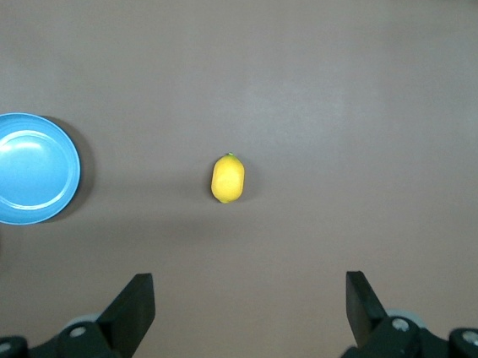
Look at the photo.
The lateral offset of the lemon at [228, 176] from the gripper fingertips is 0.063 m to the left.
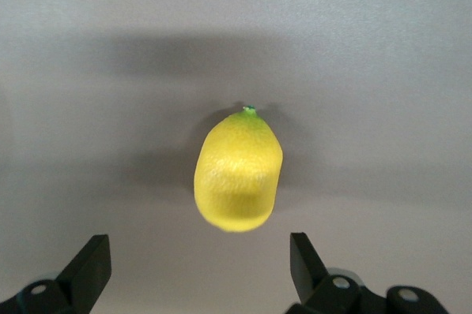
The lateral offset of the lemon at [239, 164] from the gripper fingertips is 0.023 m to the right.
